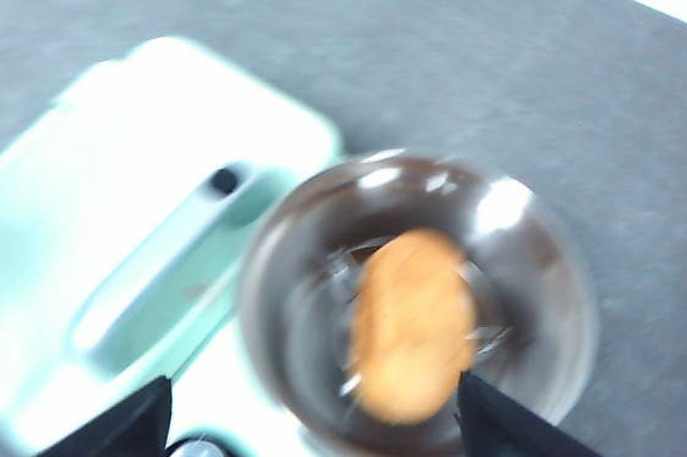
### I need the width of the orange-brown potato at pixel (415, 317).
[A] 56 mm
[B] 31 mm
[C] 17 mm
A

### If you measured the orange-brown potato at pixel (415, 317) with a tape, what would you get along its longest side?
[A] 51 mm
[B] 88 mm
B

